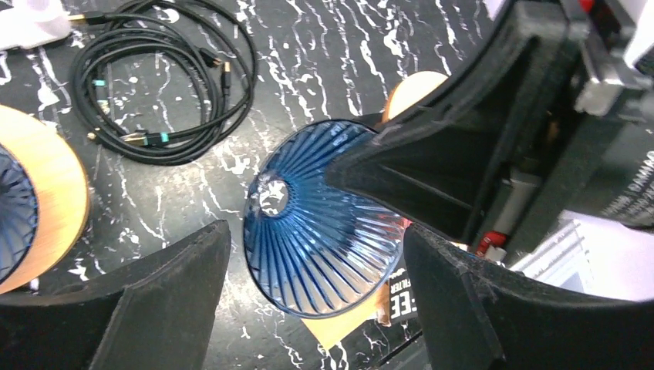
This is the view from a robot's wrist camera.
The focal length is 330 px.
How far do I shift left or right to line up with the filter at pixel (x=323, y=235) in cm? Tell me briefly.
0.4 cm right or so.
